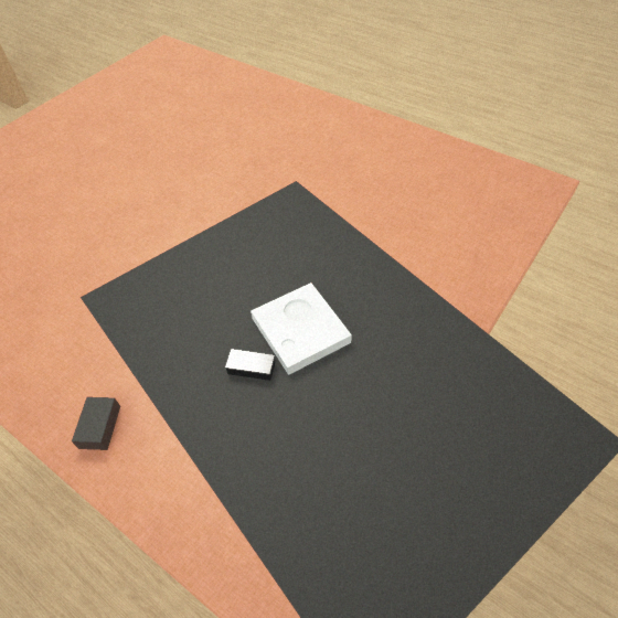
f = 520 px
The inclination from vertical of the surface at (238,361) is 90 deg.
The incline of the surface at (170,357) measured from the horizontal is 0 deg.
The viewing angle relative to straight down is 37 deg.
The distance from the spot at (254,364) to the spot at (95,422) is 8.2 inches.
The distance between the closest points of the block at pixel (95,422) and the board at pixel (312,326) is 8.3 inches.
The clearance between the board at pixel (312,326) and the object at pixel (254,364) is 0.2 inches.
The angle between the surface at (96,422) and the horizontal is 0 deg.
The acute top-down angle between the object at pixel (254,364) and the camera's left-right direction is 11 deg.
